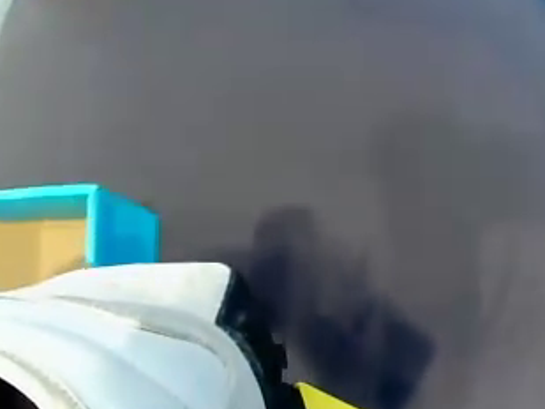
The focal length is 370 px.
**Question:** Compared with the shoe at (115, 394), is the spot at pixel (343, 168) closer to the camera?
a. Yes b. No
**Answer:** b. No

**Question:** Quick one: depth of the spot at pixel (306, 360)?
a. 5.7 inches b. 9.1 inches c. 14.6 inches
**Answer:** c. 14.6 inches

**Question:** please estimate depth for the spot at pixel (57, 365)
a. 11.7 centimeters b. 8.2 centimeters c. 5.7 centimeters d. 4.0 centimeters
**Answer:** c. 5.7 centimeters

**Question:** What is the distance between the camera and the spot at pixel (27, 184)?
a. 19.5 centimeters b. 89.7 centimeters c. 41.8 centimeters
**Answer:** c. 41.8 centimeters

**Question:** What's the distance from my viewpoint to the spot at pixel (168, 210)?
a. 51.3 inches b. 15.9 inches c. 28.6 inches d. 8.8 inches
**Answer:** b. 15.9 inches

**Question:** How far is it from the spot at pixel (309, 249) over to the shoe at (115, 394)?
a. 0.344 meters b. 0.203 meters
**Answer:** a. 0.344 meters

